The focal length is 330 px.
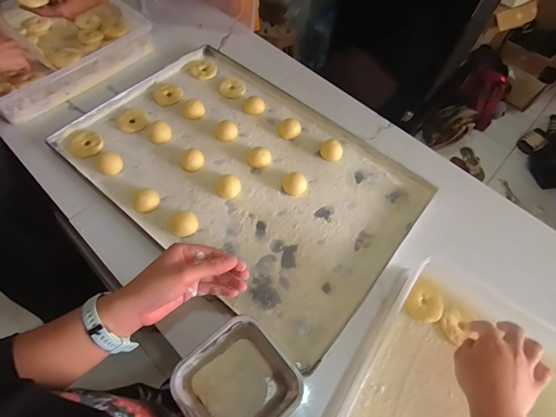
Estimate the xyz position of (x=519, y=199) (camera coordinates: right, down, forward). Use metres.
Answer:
(1.200, -0.043, 1.620)

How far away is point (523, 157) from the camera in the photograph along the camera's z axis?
1.718 m

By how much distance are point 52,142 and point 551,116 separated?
2.372m

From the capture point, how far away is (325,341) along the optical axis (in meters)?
0.467

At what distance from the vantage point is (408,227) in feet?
1.858

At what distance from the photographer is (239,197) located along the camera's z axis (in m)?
0.579

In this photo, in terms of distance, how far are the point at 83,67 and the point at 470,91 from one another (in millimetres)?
1749

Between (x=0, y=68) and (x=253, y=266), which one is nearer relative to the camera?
(x=253, y=266)

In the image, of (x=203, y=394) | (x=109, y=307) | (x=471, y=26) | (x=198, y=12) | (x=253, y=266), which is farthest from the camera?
(x=471, y=26)

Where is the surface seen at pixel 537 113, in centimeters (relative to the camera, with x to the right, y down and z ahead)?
(151.3, -55.4, 189.9)

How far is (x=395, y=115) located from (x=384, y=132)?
0.833m

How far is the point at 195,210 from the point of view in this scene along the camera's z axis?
55.8 centimetres

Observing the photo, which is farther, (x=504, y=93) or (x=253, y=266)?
(x=504, y=93)

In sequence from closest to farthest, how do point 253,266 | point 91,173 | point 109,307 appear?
point 109,307
point 253,266
point 91,173

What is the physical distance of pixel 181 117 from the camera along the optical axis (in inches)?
26.20

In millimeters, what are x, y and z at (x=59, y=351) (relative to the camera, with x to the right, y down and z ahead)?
(-210, 138, 314)

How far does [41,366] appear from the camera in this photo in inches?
12.13

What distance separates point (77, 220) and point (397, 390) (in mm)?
551

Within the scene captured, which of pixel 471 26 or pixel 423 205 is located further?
pixel 471 26

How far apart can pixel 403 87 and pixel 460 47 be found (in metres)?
0.232

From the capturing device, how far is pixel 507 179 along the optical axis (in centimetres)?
166.3

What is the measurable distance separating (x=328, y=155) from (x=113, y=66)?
1.622 feet

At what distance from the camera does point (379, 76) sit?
934 millimetres
